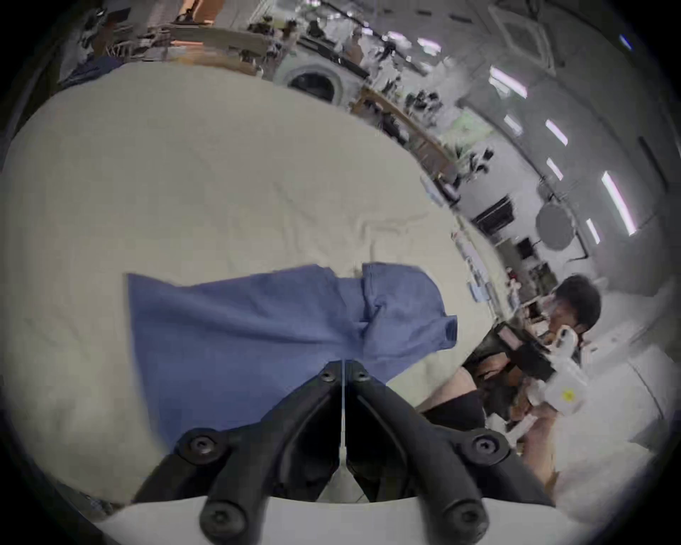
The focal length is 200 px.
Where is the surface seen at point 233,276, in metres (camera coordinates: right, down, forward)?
(-0.108, 0.004, 0.185)

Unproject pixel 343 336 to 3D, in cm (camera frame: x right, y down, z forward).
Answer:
(0.3, 7.5, 23.3)

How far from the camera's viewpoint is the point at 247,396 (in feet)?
0.466

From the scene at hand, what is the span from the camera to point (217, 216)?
202 millimetres

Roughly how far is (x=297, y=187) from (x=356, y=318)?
23.1 cm

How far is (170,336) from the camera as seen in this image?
0.124m

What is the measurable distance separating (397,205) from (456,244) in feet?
1.261

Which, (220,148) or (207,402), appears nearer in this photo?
(207,402)

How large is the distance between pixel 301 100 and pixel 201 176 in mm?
735

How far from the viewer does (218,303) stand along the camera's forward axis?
0.161m

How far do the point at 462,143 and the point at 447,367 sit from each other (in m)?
5.482

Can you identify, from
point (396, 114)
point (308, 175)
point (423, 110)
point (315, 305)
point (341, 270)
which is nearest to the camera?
point (315, 305)

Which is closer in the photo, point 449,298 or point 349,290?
point 349,290

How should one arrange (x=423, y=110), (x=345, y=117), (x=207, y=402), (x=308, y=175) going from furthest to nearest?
(x=423, y=110) → (x=345, y=117) → (x=308, y=175) → (x=207, y=402)

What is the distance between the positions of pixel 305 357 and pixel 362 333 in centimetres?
8.6

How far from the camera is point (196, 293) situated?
153mm

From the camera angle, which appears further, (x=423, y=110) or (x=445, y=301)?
(x=423, y=110)

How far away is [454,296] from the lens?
20.59 inches

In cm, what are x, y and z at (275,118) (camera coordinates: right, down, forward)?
(-17.0, -40.1, 40.6)

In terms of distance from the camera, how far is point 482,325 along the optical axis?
1.927ft

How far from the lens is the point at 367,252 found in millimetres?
342

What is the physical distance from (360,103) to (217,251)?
1.692m

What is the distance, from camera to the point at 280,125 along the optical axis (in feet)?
1.308
